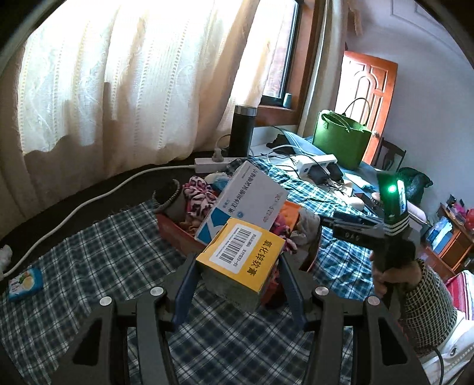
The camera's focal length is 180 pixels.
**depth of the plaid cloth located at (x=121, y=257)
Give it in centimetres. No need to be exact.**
24

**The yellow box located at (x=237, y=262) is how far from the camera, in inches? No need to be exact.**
4

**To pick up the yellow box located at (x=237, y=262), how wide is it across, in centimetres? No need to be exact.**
4

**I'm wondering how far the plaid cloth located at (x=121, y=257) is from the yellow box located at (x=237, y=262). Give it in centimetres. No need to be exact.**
24

